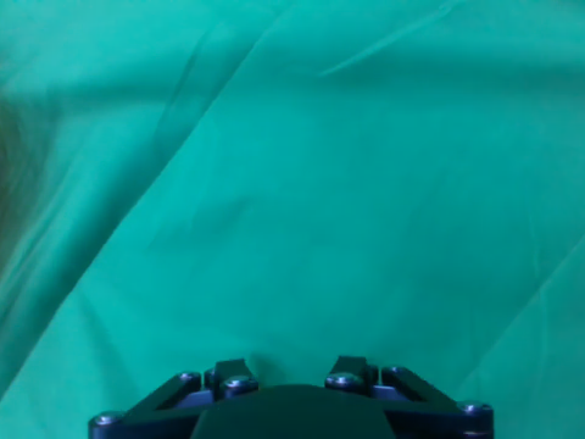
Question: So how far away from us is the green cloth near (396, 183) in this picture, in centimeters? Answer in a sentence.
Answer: The distance from the camera to the green cloth near (396, 183) is 26.6 centimeters.

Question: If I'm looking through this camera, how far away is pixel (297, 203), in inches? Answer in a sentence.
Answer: Looking through the camera, pixel (297, 203) is about 10.6 inches away.

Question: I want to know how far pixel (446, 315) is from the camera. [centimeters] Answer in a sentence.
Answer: The camera sees pixel (446, 315) at a depth of 26.5 centimeters.

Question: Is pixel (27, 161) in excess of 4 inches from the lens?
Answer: yes

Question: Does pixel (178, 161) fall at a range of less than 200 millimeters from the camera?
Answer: no

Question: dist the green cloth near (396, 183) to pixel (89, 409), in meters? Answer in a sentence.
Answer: Pixel (89, 409) lies at a distance from the green cloth near (396, 183) of about 0.189 meters.

